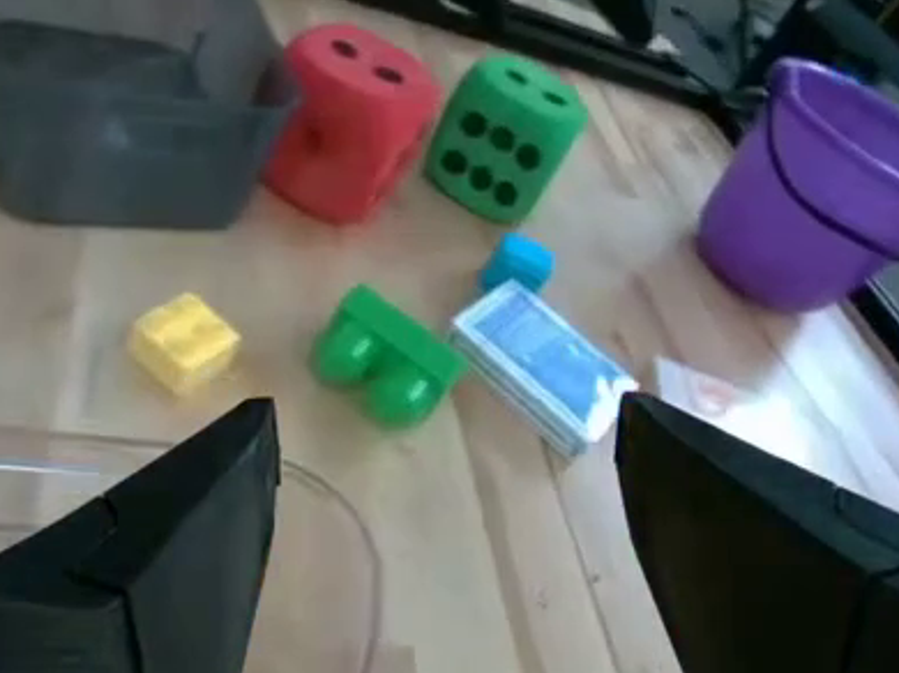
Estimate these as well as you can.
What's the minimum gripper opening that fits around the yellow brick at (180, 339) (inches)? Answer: 1.4
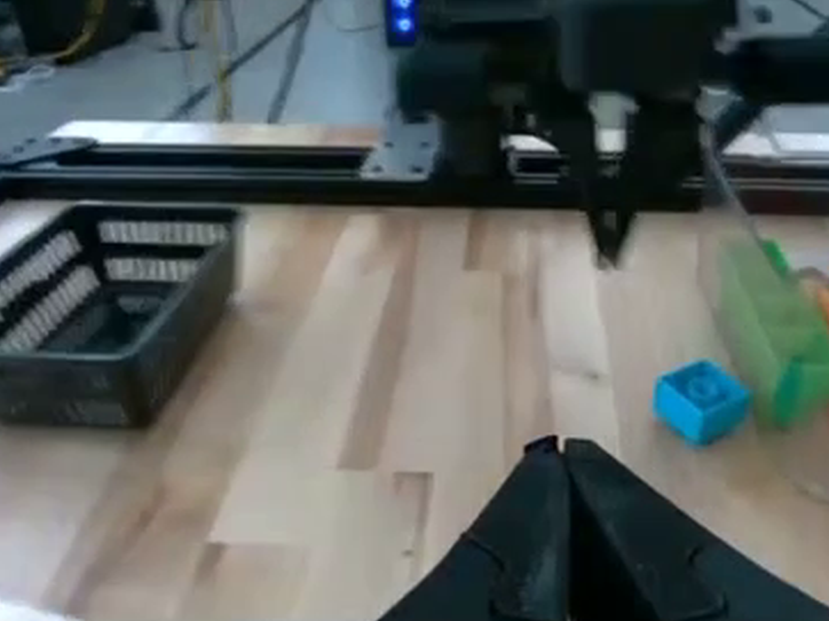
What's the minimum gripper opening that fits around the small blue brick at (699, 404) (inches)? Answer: 1.6
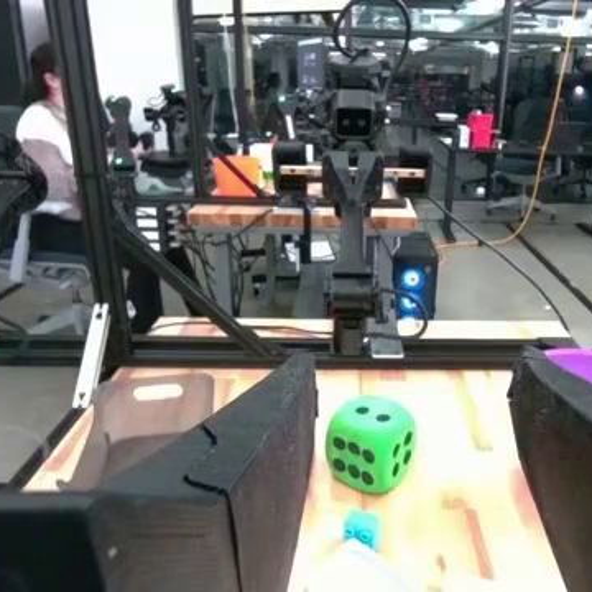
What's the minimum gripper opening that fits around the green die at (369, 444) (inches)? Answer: 3.9
